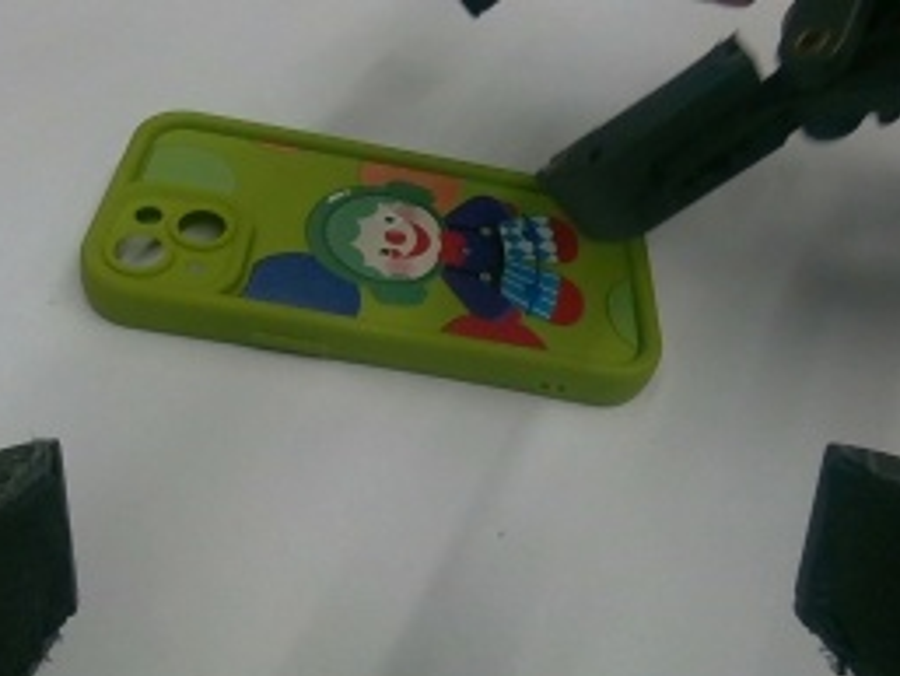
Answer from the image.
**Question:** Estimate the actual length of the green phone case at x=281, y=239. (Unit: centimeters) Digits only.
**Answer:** 15.0

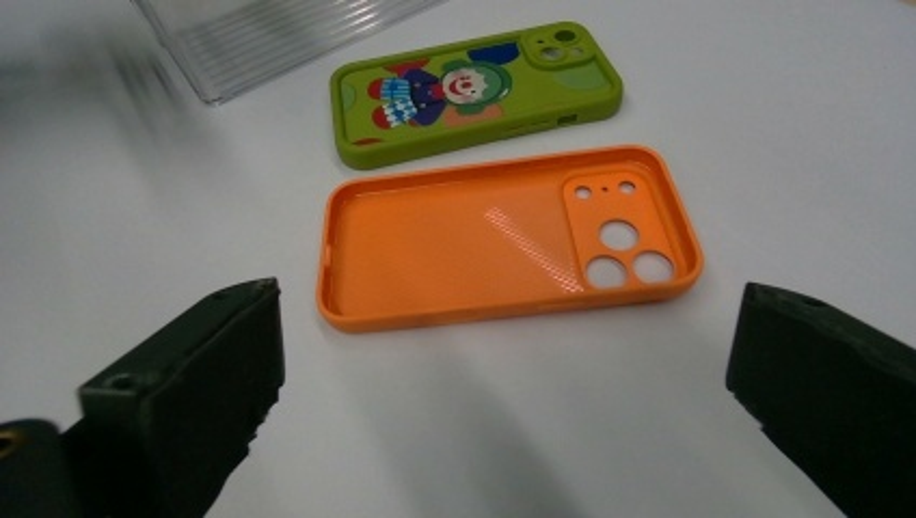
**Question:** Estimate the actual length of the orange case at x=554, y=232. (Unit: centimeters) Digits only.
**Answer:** 15.7

